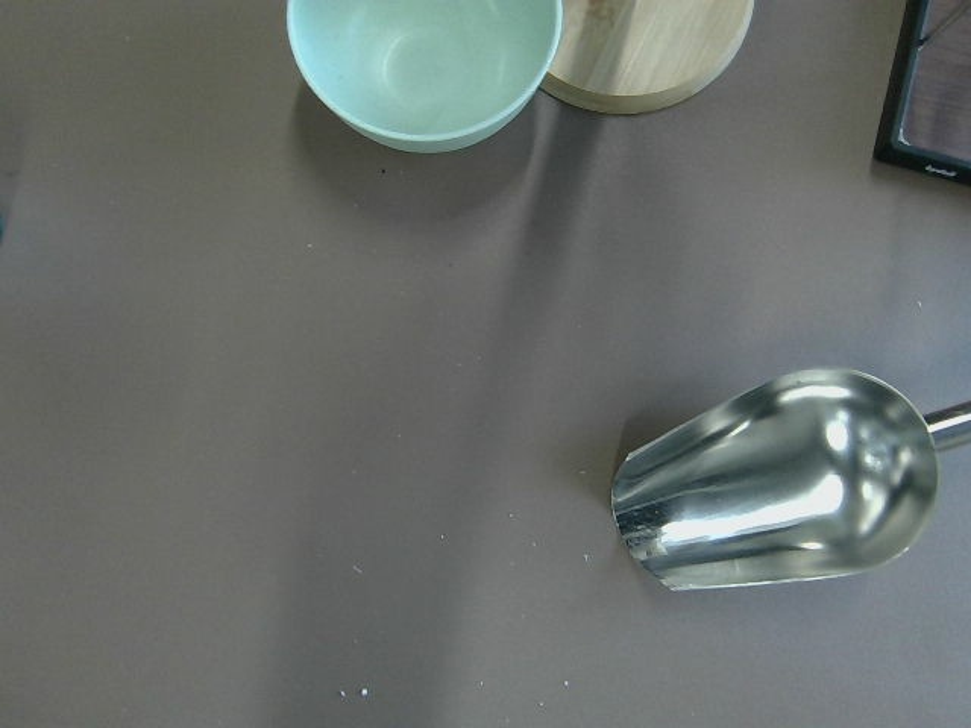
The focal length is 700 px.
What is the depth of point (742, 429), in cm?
34.7
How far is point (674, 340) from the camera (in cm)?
37.7
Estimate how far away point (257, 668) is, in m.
0.357
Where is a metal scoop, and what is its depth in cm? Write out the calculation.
Location: (804, 478)
Edge pixels: (612, 492), (937, 463)
Size in pixels = sqrt((937 - 612)^2 + (492 - 463)^2) = 326 px
Actual size ≈ 15.1 cm
Distance from the camera = focal length * actual size / size in pixels = 700 * 15.1 / 326 = 32.4 cm
